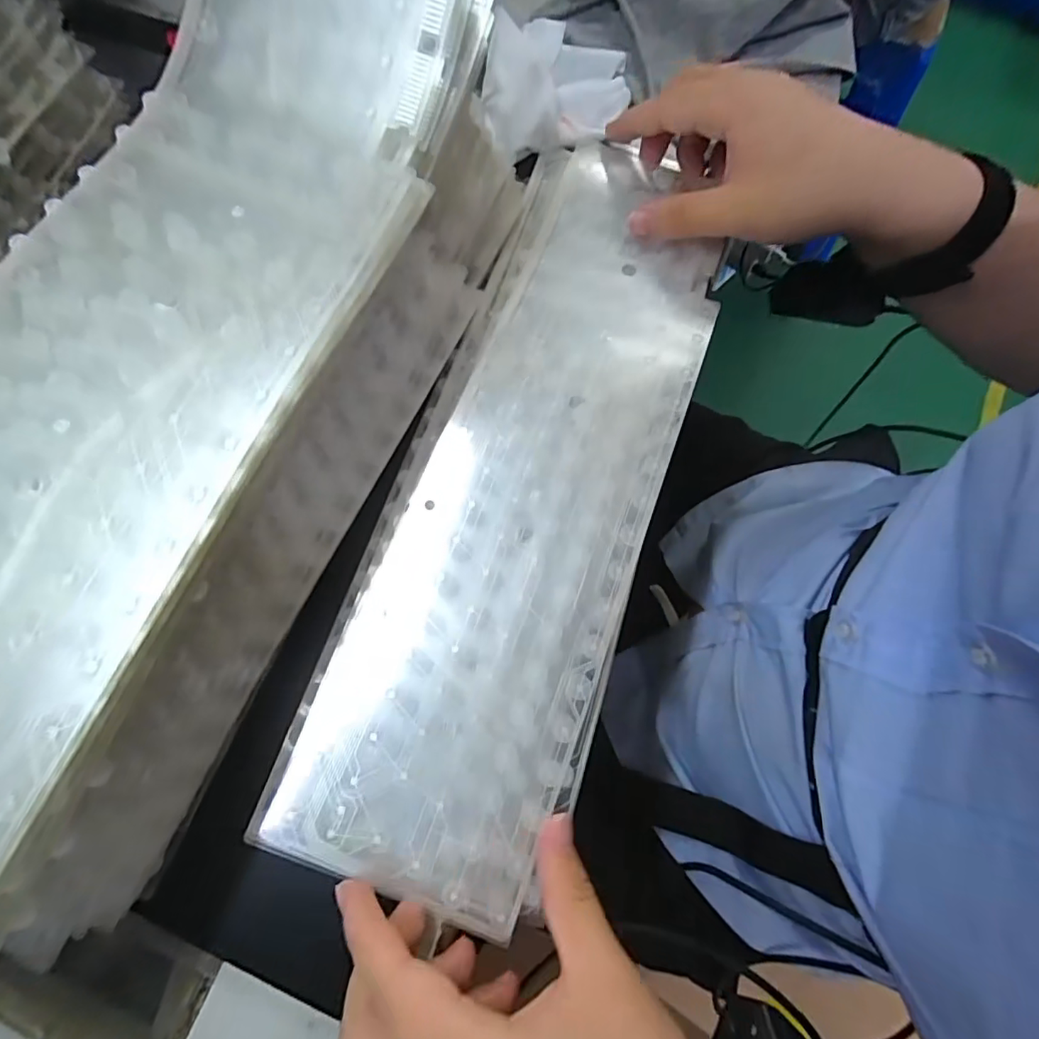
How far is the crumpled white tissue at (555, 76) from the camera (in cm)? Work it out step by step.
Edges: (541, 17), (541, 153)
Actual size ~ 8.3 cm
Apparent size = 153 - 17 = 136 px
Focal length ~ 530 px
Distance = focal length * actual size / apparent size = 530 * 8.3 / 136 = 32.3 cm
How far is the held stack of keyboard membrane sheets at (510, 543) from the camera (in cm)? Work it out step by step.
Edges: (672, 174), (368, 883)
Actual size ~ 39.9 cm
Apparent size = sqrt((672 - 368)**2 + (883 - 174)**2) = 771 px
Distance = focal length * actual size / apparent size = 530 * 39.9 / 771 = 27.4 cm
